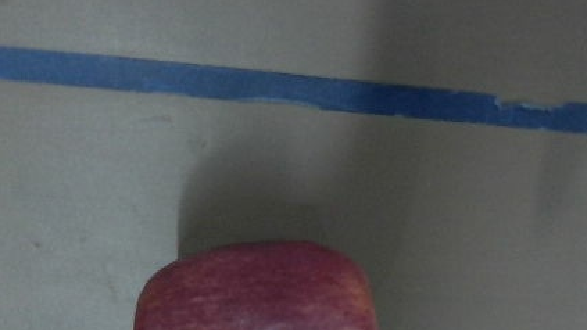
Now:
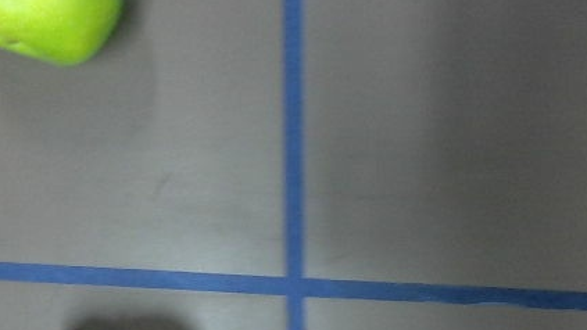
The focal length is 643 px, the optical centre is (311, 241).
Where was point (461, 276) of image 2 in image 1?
[214, 50]
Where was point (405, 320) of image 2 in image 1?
[121, 124]
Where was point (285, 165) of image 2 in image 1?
out of view
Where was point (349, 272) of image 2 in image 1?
[13, 32]
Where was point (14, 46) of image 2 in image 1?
out of view
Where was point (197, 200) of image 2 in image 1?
out of view
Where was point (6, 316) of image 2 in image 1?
out of view
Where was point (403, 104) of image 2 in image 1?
out of view
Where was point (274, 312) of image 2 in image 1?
out of view
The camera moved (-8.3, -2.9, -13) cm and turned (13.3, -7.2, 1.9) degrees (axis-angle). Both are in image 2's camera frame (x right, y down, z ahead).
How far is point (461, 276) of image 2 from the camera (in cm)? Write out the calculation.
Match in image 1: (214, 50)
Lens distortion: small
Corrected for the turn = (214, 50) rotated by (-13.3, 7.2, -1.9) degrees = (294, 208)
Parallax in x = 294 - 461 = -167 px
Pixels from centre = 294 - 311 = -17 px
Depth = (focal length * move right - pixels from centre * move ahead) / parallax = (643 * (-8.3) - (-17) * (-13)) / (-167) = (-5336.9 - 221) / (-167) = -5557.9 / (-167) = 33.3 cm
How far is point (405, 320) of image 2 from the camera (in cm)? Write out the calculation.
Match in image 1: (121, 124)
Lens distortion: small
Corrected for the turn = (121, 124) rotated by (-13.3, 7.2, -1.9) degrees = (207, 281)
Parallax in x = 207 - 405 = -198 px
Pixels from centre = 207 - 311 = -104 px
Depth = (focal length * move right - pixels from centre * move ahead) / parallax = (643 * (-8.3) - (-104) * (-13)) / (-198) = (-5336.9 - 1352) / (-198) = -6688.9 / (-198) = 33.8 cm
